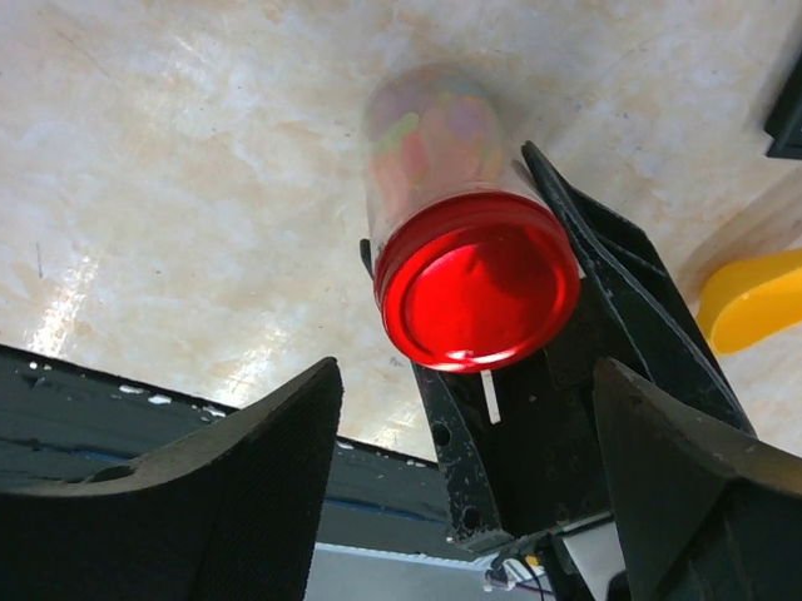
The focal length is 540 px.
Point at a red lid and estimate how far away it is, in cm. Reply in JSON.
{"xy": [475, 274], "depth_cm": 16.0}
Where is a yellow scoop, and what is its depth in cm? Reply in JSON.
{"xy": [770, 291], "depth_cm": 34.3}
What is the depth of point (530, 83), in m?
0.255
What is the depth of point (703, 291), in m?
0.360
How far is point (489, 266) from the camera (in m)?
0.159
